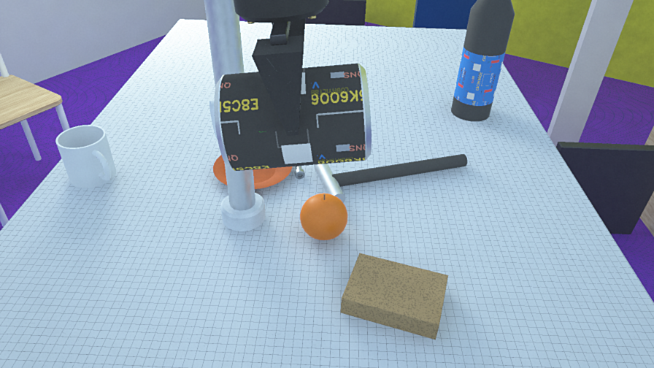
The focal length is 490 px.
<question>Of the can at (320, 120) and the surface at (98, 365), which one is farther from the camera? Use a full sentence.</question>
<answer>In terms of distance to the camera, between the surface at (98, 365) and the can at (320, 120) the larger belongs to the surface at (98, 365).</answer>
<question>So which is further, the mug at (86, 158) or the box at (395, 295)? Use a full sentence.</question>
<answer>Depth comparison of the mug at (86, 158) and the box at (395, 295): the farther is the mug.</answer>
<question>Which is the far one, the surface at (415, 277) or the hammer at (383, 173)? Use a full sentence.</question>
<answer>Ranking the surface at (415, 277) and the hammer at (383, 173) by depth, the farther comes out as the hammer at (383, 173).</answer>
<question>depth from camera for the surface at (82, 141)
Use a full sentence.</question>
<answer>The z-distance from the camera to the surface at (82, 141) is 0.905 meters.</answer>
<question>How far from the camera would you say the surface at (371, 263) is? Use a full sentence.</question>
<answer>Measured from the camera, the surface at (371, 263) is 0.702 meters away.</answer>
